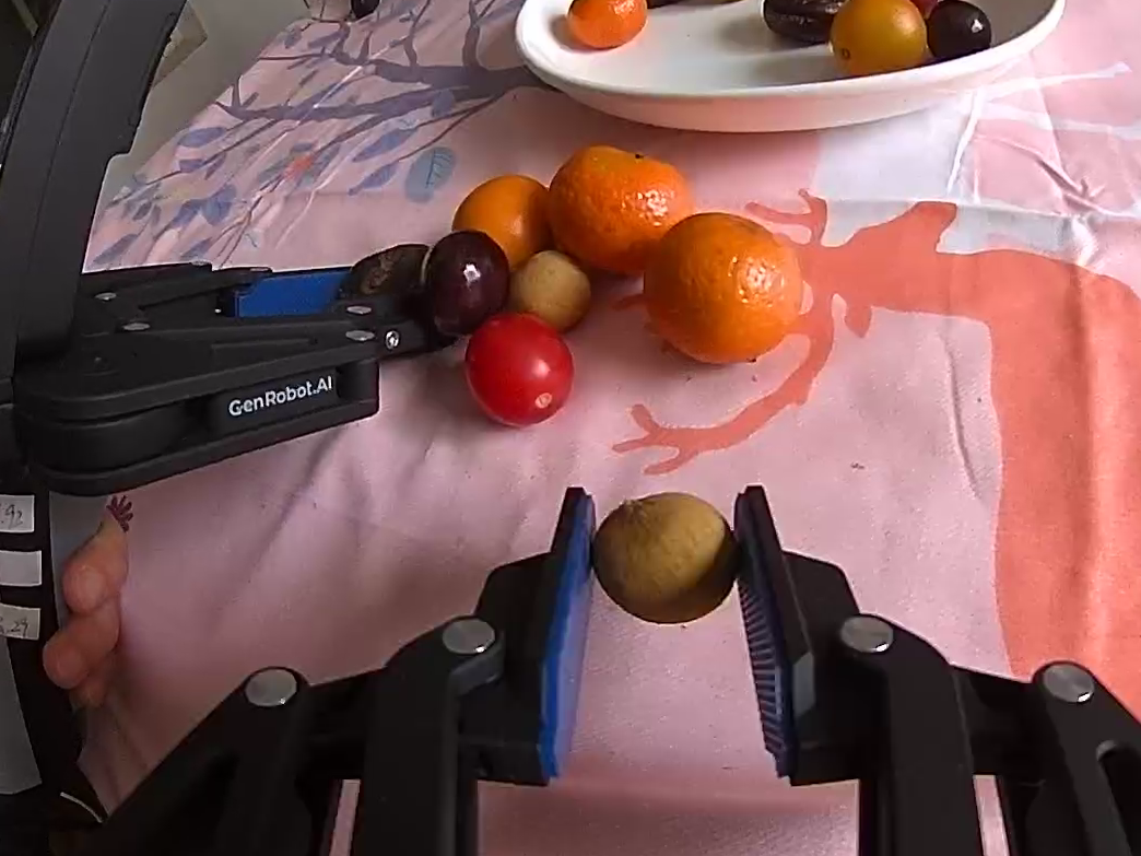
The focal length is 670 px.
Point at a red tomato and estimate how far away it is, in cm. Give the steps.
Position in the image: (517, 362)
Opposite edges: (487, 322), (550, 415)
Apparent size = sqrt((550 - 487)**2 + (415 - 322)**2) = 112 px
Physical size ~ 3.0 cm
Depth = focal length * physical size / apparent size = 670 * 3.0 / 112 = 17.9 cm
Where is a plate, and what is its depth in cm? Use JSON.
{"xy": [706, 66], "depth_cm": 27.6}
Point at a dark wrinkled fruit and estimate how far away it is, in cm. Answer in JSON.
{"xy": [802, 7], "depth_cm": 25.8}
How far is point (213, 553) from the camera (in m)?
0.175
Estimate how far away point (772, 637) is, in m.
0.080
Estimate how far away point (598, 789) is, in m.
0.116
